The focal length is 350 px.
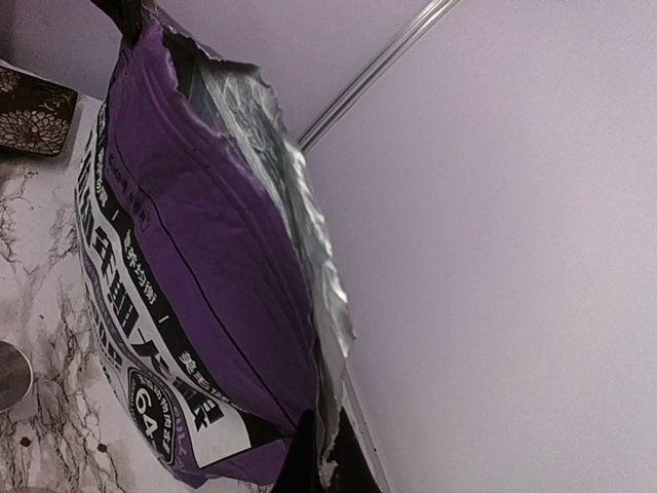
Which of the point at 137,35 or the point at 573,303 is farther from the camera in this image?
the point at 573,303

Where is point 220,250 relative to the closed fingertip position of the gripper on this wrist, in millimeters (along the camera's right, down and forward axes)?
(-30, -50, 5)

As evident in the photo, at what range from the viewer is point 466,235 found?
19.39 inches

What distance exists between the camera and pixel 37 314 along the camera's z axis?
0.883 ft

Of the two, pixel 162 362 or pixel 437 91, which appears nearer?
pixel 162 362

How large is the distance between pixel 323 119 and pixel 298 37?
0.210 meters

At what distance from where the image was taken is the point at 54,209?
353mm

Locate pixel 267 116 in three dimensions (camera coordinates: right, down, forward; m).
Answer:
(-0.015, -0.037, 0.097)

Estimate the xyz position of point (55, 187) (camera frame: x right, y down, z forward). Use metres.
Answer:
(-0.344, -0.073, 0.369)

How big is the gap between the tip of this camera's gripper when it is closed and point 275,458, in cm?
3.4

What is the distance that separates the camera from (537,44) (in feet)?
1.515

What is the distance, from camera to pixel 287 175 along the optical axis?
0.291 ft

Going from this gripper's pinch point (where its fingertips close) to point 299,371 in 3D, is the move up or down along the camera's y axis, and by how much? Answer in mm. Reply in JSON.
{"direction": "up", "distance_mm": 17}

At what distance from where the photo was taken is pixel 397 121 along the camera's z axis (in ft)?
2.134

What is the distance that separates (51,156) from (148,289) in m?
0.399

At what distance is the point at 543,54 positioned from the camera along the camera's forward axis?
0.452m

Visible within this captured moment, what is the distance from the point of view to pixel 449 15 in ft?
2.034

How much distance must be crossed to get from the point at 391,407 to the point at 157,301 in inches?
18.50

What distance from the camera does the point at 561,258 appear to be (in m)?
0.384

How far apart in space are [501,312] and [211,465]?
412 millimetres

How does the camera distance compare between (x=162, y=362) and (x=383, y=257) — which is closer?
(x=162, y=362)

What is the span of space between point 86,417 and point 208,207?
289 millimetres

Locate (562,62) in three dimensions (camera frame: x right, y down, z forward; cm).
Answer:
(39.1, -29.3, 42.6)

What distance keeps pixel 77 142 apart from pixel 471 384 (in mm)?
674

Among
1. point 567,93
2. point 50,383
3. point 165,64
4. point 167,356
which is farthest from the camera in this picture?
point 567,93

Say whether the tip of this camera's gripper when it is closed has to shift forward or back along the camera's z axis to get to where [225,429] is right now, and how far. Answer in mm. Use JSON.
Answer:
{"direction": "forward", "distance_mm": 29}

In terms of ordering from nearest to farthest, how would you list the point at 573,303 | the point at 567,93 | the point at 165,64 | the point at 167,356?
the point at 165,64 < the point at 167,356 < the point at 573,303 < the point at 567,93
